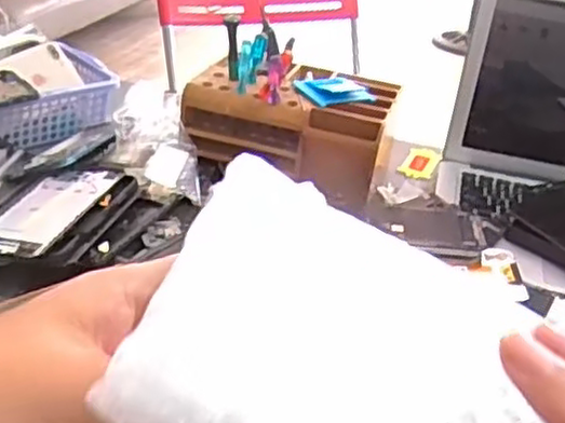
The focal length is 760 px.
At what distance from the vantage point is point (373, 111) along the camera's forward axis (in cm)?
76.1

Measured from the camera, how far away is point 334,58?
1.674 m

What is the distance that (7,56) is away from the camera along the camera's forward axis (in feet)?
2.732

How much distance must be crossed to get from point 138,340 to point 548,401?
0.117 m

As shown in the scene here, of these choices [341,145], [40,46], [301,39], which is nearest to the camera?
[341,145]

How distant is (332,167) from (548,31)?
0.727 m

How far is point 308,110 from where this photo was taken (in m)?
0.756

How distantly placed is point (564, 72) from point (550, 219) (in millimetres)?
628

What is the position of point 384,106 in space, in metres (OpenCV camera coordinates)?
(0.105, -0.109, 0.783)

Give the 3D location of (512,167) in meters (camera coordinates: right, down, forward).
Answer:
(0.264, -0.050, 0.871)

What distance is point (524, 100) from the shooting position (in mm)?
1213

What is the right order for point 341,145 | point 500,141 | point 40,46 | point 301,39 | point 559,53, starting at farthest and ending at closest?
point 301,39 → point 559,53 → point 500,141 → point 40,46 → point 341,145

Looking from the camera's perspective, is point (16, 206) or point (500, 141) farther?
point (500, 141)

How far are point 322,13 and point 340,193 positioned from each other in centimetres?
96.9

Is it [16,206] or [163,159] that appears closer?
[16,206]

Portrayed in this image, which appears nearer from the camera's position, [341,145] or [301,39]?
[341,145]

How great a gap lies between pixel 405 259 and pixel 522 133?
2.657 ft

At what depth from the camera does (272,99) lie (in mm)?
751

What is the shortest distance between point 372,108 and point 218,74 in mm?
166

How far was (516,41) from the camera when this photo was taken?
4.387ft

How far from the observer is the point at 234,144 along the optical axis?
0.779 m

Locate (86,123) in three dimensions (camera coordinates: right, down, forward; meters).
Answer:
(-0.217, -0.098, 0.834)

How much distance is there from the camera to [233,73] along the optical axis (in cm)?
78.2
